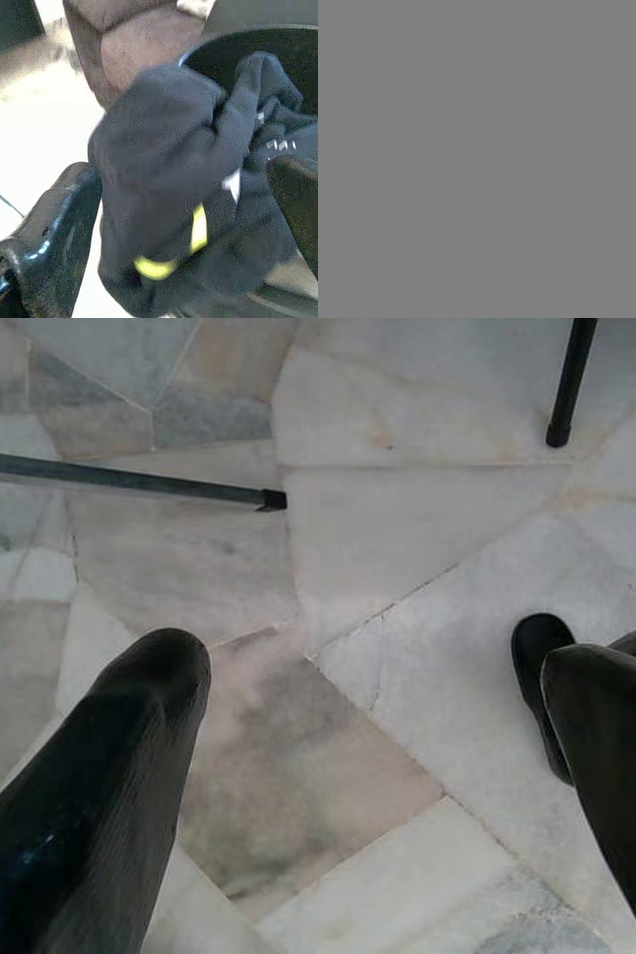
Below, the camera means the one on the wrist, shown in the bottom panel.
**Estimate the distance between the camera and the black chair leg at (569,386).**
Approximately 52.0 cm

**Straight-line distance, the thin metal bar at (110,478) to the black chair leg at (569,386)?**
Approximately 46.3 cm

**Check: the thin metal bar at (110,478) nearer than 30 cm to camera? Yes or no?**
No

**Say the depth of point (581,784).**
Approximately 8.9 cm

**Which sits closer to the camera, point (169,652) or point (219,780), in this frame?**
Point (169,652)

